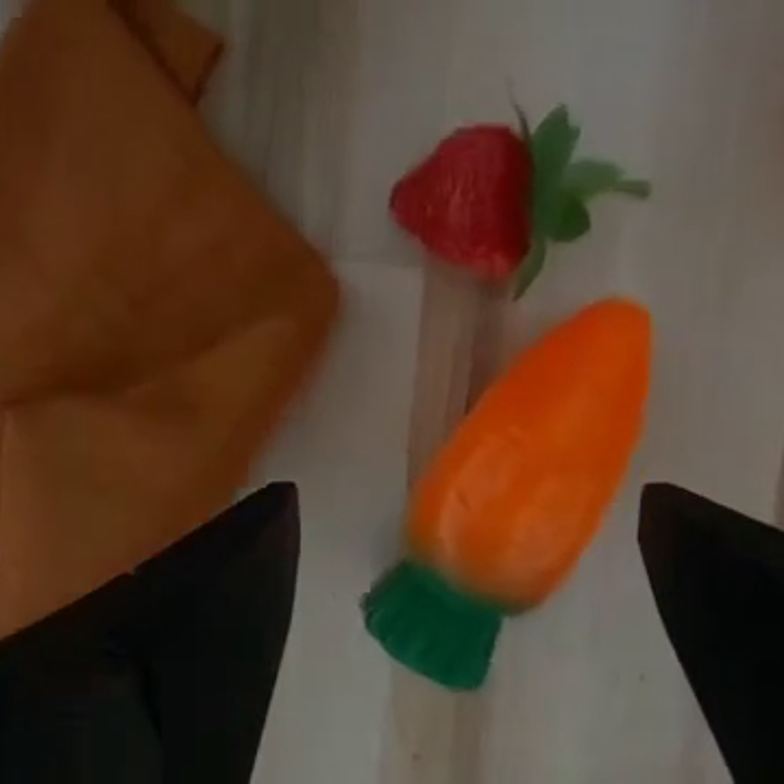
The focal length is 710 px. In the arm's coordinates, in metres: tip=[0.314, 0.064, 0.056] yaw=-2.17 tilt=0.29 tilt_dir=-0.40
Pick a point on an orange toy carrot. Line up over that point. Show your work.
Orange toy carrot: pixel (523, 478)
Spot straight below the gripper: (471, 483)
Offset right in the image ≈ 0.010 m
Offset up in the image ≈ 0.001 m
Image right, in the arm's axes = (cos(yaw), sin(yaw)) = (cos(-2.17), sin(-2.17)) = (-0.564, -0.826)
Image up, in the arm's axes = (-sin(yaw), cos(yaw)) = (0.826, -0.564)
Move = offset right × image right + offset up × image up = 0.010 × (-0.564, -0.826) + 0.001 × (0.826, -0.564) = (-0.005, -0.009) m
Goal = tip + move = (0.314, 0.064) + (-0.005, -0.009) = (0.309, 0.055) m
Length of the move = √((-0.005)² + (-0.009)²) = 0.010 m
Lined up already (within 0.02 m)? 0.010 < 0.02, so yes
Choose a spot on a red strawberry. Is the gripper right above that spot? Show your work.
Red strawberry: pixel (460, 199)
Spot straight below the gripper: (471, 483)
Offset right in the image ≈ -0.001 m
Offset up in the image ≈ 0.057 m
Image right, in the arm's axes = (cos(yaw), sin(yaw)) = (cos(-2.17), sin(-2.17)) = (-0.564, -0.826)
Image up, in the arm's axes = (-sin(yaw), cos(yaw)) = (0.826, -0.564)
Move = offset right × image right + offset up × image up = -0.001 × (-0.564, -0.826) + 0.057 × (0.826, -0.564) = (0.048, -0.031) m
Goal = tip + move = (0.314, 0.064) + (0.048, -0.031) = (0.362, 0.033) m
Length of the move = √(0.048² + (-0.031)²) = 0.057 m
Lined up (within 0.02 m)? 0.057 ≥ 0.02, so no
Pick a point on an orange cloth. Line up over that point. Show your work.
Orange cloth: pixel (1, 423)
Spot straight below the gripper: (471, 483)
Offset right in the image ≈ -0.101 m
Offset up in the image ≈ 0.011 m
Image right, in the arm's axes = (cos(yaw), sin(yaw)) = (cos(-2.17), sin(-2.17)) = (-0.564, -0.826)
Image up, in the arm's axes = (-sin(yaw), cos(yaw)) = (0.826, -0.564)
Move = offset right × image right + offset up × image up = -0.101 × (-0.564, -0.826) + 0.011 × (0.826, -0.564) = (0.066, 0.077) m
Goal = tip + move = (0.314, 0.064) + (0.066, 0.077) = (0.380, 0.141) m
Length of the move = √(0.066² + 0.077²) = 0.101 m
Lined up already (within 0.02 m)? 0.101 ≥ 0.02, so no
